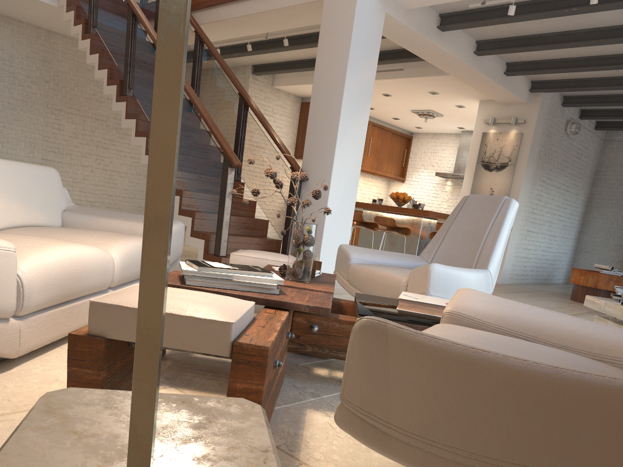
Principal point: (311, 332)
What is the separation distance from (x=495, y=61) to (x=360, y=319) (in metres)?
7.34

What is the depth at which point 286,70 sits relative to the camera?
28.9ft

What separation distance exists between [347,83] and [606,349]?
445 centimetres

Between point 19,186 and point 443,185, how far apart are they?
10525 millimetres

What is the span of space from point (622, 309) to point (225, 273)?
5.86 ft

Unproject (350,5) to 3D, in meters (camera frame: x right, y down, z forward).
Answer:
(0.37, -3.12, 5.06)

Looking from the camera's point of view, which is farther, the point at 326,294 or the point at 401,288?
the point at 401,288

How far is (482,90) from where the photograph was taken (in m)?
7.71

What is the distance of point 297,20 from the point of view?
6274 millimetres

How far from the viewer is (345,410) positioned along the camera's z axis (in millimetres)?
1095

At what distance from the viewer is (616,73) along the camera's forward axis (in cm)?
705

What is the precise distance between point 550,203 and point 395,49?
3.90 meters

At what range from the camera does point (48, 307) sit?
2.14 m

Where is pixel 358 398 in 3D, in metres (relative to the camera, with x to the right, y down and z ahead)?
(0.09, 0.13, 1.08)

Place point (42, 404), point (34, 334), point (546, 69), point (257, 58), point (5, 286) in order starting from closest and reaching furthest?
point (42, 404), point (5, 286), point (34, 334), point (546, 69), point (257, 58)

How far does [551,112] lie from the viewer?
8.29 metres

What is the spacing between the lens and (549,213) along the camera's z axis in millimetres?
9292

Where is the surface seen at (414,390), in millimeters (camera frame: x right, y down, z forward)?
(196, 112, 1014)

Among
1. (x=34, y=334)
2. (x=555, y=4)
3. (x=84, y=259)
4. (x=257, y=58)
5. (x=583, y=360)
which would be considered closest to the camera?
(x=583, y=360)

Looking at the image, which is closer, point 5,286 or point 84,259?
point 5,286

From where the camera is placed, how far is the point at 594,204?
415 inches

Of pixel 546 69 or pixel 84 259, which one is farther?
pixel 546 69

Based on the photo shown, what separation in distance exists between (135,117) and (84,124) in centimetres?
383
